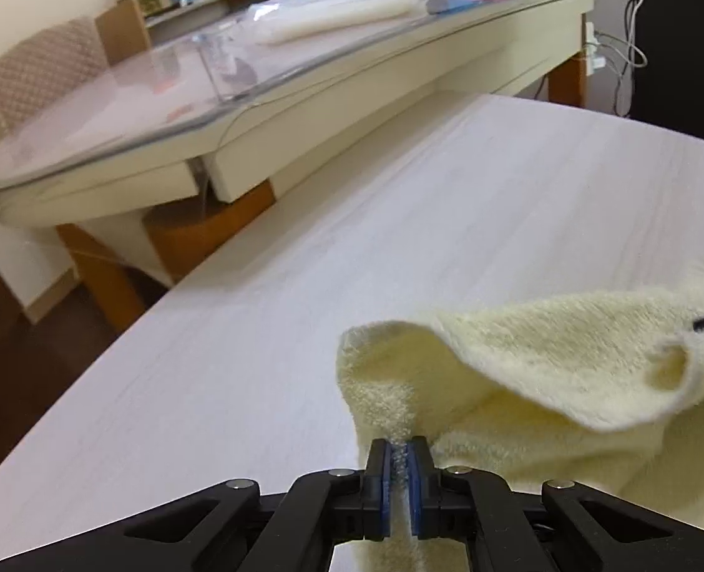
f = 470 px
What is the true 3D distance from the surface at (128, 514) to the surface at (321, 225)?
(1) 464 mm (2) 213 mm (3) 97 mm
(2)
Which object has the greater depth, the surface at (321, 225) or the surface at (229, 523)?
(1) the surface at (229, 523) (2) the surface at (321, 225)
(2)
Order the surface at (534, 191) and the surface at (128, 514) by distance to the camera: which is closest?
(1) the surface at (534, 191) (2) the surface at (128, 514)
(2)
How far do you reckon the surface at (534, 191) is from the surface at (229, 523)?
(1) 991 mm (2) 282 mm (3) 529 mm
(2)
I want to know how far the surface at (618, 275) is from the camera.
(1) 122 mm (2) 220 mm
(2)
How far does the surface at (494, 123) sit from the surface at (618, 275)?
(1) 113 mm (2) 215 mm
(2)
